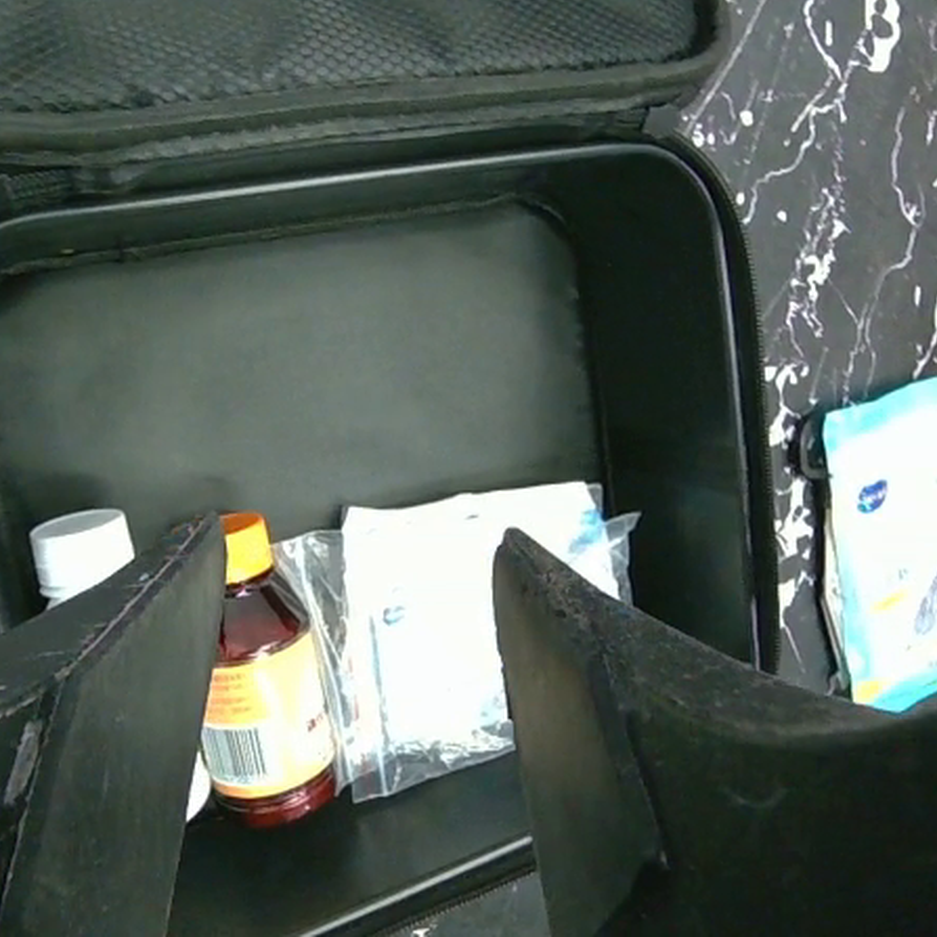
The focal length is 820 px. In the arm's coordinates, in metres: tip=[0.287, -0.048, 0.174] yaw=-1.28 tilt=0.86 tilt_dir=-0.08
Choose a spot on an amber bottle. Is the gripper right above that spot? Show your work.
Amber bottle: at (258, 686)
Spot straight below the gripper: (197, 459)
Gap right in the image ≈ 0.011 m
Gap up in the image ≈ -0.069 m
Image right, in the arm's axes = (cos(yaw), sin(yaw)) = (cos(-1.28), sin(-1.28)) = (0.287, -0.958)
Image up, in the arm's axes = (-sin(yaw), cos(yaw)) = (0.958, 0.287)
Move = gap right × image right + gap up × image up = 0.011 × (0.287, -0.958) + (-0.069) × (0.958, 0.287) = (-0.063, -0.030) m
New position = tip + move = (0.287, -0.048) + (-0.063, -0.030) = (0.224, -0.078) m
Length of the move = √((-0.063)² + (-0.030)²) = 0.070 m
Lined up (within 0.02 m)? 0.070 ≥ 0.02, so no
